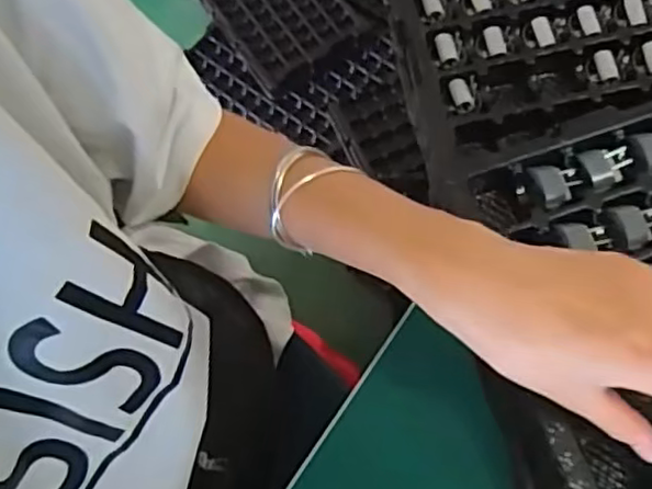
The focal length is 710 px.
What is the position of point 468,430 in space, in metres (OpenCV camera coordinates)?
(0.082, 0.107, 0.416)

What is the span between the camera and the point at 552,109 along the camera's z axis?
44.1 centimetres

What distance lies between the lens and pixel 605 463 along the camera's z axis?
350 mm

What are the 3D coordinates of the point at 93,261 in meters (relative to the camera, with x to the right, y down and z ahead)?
(-0.094, 0.006, 0.297)

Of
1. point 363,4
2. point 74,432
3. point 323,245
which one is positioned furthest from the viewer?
point 363,4

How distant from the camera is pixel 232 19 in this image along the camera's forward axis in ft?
4.284

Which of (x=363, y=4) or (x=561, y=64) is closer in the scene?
(x=561, y=64)

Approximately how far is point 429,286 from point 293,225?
0.088 m

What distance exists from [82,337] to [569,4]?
1.209ft

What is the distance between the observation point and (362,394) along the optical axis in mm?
436

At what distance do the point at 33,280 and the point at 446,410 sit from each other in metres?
0.245

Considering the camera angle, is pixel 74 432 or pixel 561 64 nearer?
pixel 74 432

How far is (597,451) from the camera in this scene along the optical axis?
0.351m

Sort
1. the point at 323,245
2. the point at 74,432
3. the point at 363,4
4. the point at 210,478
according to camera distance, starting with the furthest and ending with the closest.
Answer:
1. the point at 363,4
2. the point at 210,478
3. the point at 323,245
4. the point at 74,432

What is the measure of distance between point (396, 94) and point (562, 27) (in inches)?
27.23

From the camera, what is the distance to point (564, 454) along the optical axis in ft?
1.144

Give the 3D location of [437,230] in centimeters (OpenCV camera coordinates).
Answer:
(5.3, -0.7, 33.5)

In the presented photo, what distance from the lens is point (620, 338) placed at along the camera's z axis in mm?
290

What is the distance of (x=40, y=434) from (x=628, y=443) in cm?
26.4

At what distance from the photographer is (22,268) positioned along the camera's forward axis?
0.274 meters

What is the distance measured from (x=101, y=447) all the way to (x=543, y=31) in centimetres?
36.3

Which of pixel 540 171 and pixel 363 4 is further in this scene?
pixel 363 4

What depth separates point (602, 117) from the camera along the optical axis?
1.306 ft
